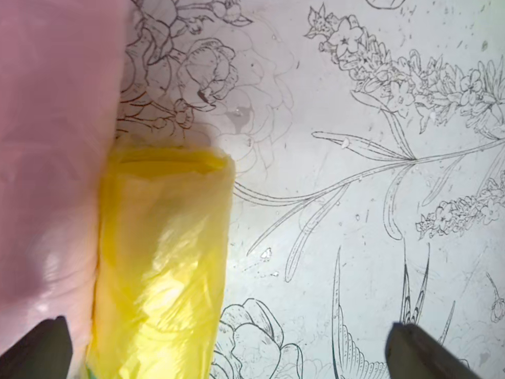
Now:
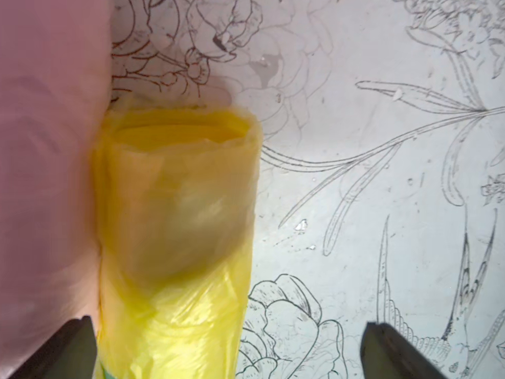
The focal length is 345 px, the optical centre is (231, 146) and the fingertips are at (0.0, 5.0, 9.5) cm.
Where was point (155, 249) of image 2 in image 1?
[149, 261]
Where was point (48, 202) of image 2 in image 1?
[63, 219]
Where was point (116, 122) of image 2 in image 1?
[120, 156]
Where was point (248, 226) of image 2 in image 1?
[223, 248]
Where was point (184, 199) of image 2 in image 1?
[175, 220]
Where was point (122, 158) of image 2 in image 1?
[126, 184]
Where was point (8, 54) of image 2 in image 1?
[49, 100]
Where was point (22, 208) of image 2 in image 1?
[42, 223]
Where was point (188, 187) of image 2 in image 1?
[179, 210]
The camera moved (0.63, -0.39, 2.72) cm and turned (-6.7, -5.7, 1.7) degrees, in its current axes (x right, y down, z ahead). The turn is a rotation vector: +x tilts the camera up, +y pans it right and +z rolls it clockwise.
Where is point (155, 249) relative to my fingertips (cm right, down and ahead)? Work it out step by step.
In image 1: (149, 261)
Lens distortion: small
Without the rotation = (149, 261) rotated by (6.7, 5.7, -1.7) degrees = (189, 218)
Shift in x = 189 − 155 = 34 px
Pixels from centre = 189 − 231 = -42 px
Depth = (focal length × move right − pixels from centre × move ahead) / shift = (345 × 0.63 − (-42) × 2.72) / 34 = (217.35 − (-114.24)) / 34 = 331.59 / 34 = 9.8 cm
Right of the camera ≈ -2.1 cm
Down from the camera ≈ 2.7 cm
From the fingertips = (right, down, depth) − fingertips = (-2.1, 2.7, 9.8) − (0.0, 5.0, 9.5) = (-2.1, -2.3, 0.3) cm
Between the fingers? no
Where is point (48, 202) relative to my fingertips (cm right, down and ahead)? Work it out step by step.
In image 1: (63, 219)
Lens distortion: small
Without the rotation = (63, 219) rotated by (6.7, 5.7, -1.7) degrees = (108, 180)
Shift in x = 108 − 48 = 60 px
Pixels from centre = 108 − 231 = -123 px
Depth = (focal length × move right − pixels from centre × move ahead) / shift = (345 × 0.63 − (-123) × 2.72) / 60 = (217.35 − (-334.56)) / 60 = 551.91 / 60 = 9.2 cm
Right of the camera = (x − centre x) × depth / focal length = (48 − 231) × 9.2 / 345 = -4.9 cm
Down from the camera = (y − centre y) × depth / focal length = (202 − 146) × 9.2 / 345 = 1.5 cm
From the fingertips = (right, down, depth) − fingertips = (-4.9, 1.5, 9.2) − (0.0, 5.0, 9.5) = (-4.9, -3.5, -0.3) cm
Between the fingers? no
